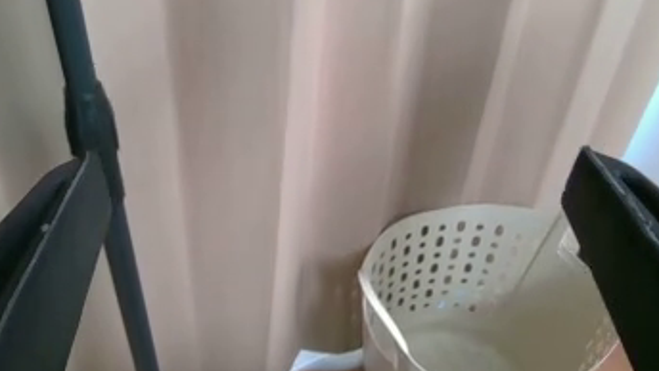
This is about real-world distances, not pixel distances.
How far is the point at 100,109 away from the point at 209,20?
0.30 metres

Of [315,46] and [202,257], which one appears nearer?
[315,46]

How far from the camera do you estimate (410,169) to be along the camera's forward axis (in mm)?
1010

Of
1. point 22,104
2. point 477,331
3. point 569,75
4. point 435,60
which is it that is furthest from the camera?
point 477,331

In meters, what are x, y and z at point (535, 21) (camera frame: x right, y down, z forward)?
(0.287, -0.229, 0.895)

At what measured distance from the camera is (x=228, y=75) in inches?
27.92

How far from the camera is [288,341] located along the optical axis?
1.10 meters

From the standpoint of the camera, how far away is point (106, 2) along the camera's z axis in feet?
2.02

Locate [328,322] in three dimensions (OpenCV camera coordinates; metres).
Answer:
(-0.002, 0.251, 1.152)

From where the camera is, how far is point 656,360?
0.562 feet

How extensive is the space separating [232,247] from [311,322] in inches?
12.33

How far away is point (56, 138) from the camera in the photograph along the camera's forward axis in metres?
0.63

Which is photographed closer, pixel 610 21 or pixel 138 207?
pixel 138 207

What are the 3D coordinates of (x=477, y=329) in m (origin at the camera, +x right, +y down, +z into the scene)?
(0.296, 0.290, 1.269)

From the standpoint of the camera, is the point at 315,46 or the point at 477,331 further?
the point at 477,331

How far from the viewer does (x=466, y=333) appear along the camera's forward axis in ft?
4.17

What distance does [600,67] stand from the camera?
102.6 centimetres

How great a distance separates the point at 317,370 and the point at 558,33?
743 millimetres

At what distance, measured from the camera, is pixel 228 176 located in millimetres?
808

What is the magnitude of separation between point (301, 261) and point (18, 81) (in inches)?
20.74

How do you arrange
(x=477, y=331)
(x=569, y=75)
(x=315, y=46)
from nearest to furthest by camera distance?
(x=315, y=46) → (x=569, y=75) → (x=477, y=331)

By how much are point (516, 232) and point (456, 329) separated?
257mm

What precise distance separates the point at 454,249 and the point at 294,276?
34.6 centimetres
